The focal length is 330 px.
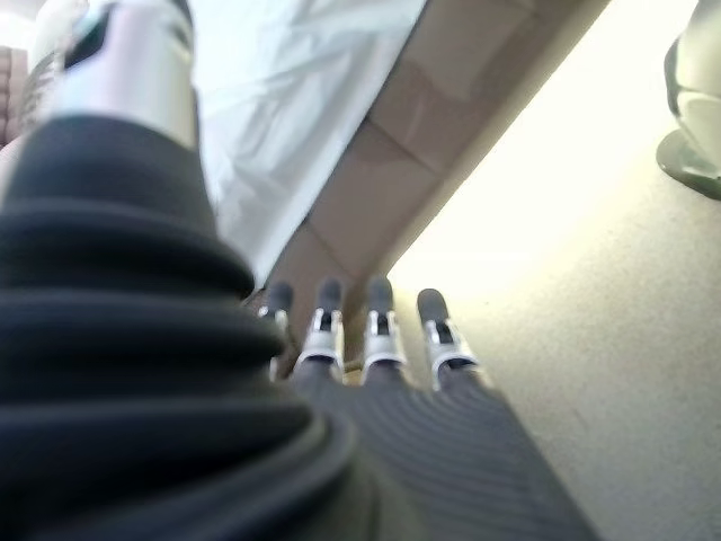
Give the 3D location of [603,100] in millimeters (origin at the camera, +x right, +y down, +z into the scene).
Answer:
(384, -244, 467)

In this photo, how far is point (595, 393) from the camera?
489 mm

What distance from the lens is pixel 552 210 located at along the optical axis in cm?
51.6

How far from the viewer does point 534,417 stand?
1.777ft

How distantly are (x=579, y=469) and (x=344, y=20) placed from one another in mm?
713

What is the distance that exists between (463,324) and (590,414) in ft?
0.718

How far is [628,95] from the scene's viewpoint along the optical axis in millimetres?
452

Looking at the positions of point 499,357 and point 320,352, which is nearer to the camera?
point 320,352

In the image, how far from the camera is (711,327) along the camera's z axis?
0.409 meters

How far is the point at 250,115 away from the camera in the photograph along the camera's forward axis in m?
0.471

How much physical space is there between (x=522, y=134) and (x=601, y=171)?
0.401 ft

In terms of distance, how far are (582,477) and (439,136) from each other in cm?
54.2

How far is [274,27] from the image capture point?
0.417m

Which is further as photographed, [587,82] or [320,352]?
[587,82]

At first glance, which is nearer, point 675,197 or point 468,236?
point 675,197

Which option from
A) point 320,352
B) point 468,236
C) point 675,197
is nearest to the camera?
point 320,352

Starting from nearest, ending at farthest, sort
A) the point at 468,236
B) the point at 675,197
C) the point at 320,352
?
the point at 320,352, the point at 675,197, the point at 468,236

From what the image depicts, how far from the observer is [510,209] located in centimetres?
54.7

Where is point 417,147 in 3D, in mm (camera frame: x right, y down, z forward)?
(122, -178, 471)

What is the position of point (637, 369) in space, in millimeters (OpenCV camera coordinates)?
(422, 130, 458)

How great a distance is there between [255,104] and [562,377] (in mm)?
605

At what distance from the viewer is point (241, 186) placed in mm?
530

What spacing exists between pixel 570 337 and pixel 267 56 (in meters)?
0.585
